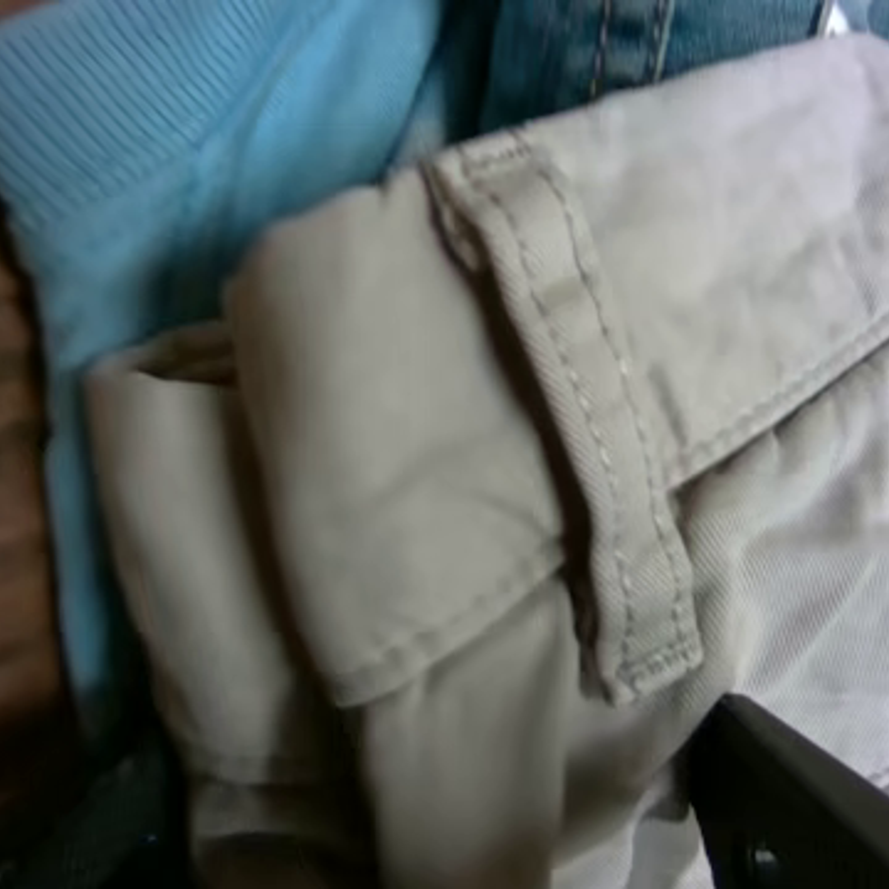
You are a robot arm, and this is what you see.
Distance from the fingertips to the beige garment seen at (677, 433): 4.6 cm.
